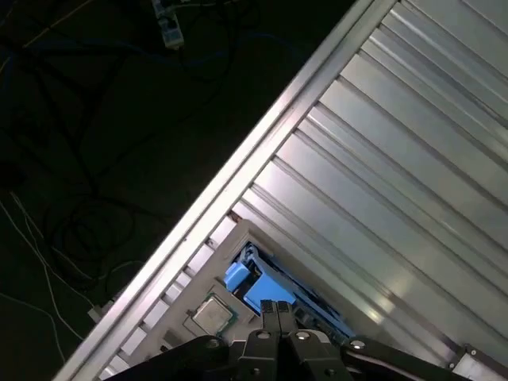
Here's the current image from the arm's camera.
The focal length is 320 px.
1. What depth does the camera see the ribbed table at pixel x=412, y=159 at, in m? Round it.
0.36 m
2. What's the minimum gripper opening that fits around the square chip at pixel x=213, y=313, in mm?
35 mm
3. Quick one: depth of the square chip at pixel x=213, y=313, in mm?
330 mm
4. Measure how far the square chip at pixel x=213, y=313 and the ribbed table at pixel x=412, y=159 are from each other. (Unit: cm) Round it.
28 cm
